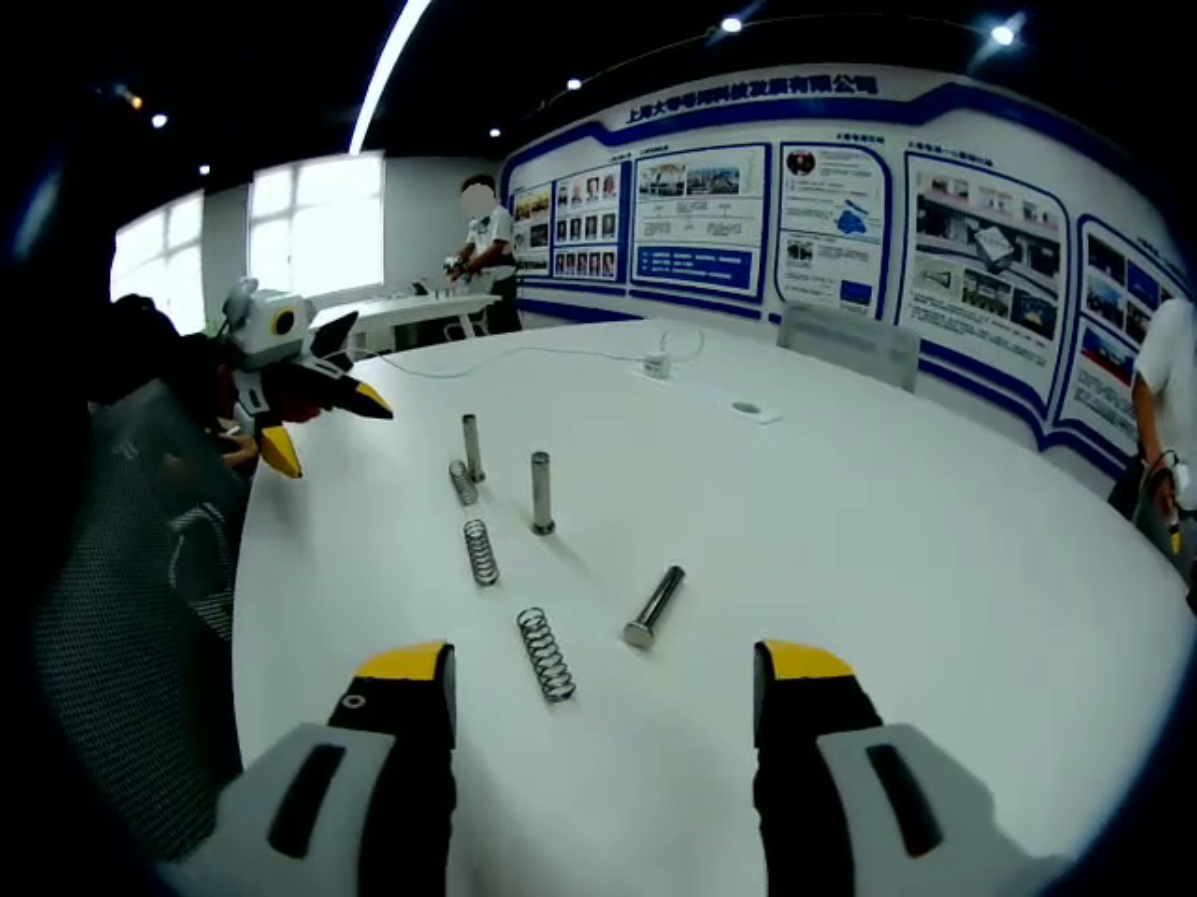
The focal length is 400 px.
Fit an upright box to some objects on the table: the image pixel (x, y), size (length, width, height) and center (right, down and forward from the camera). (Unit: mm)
- silver metal pin: [640, 632], [55, 14, 16], [34, 87, 202] mm

